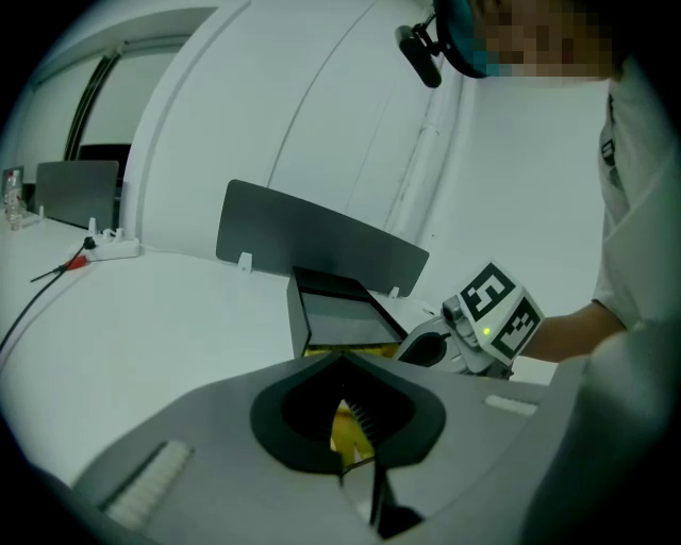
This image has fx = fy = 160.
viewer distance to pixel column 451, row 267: 79.8 centimetres
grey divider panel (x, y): column 319, row 245
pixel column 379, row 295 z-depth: 69.2 centimetres
